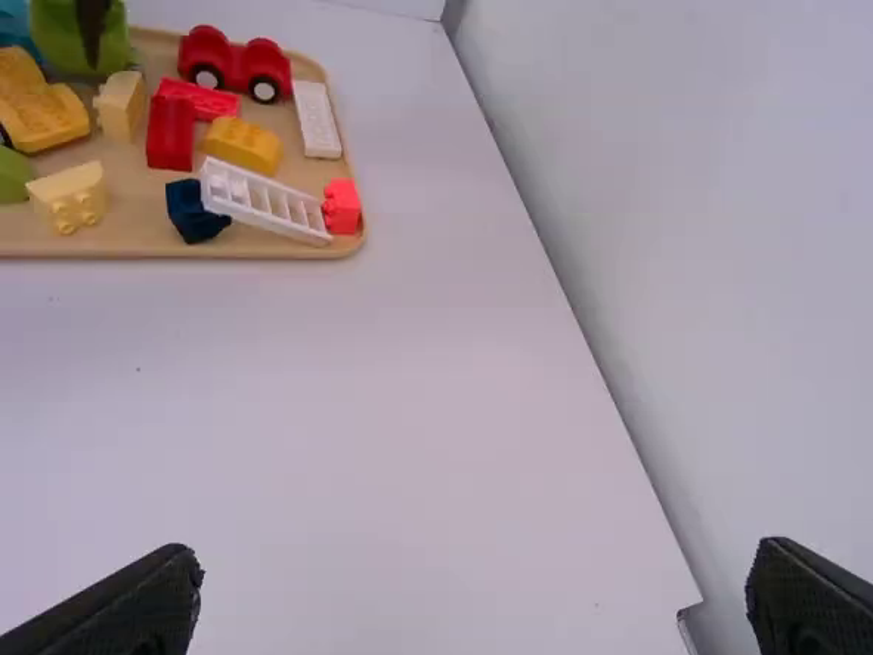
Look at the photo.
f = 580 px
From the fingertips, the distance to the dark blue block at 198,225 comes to 39 centimetres.
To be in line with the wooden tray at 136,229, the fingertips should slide 25 centimetres left.
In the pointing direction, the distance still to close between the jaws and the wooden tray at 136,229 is 34 centimetres.
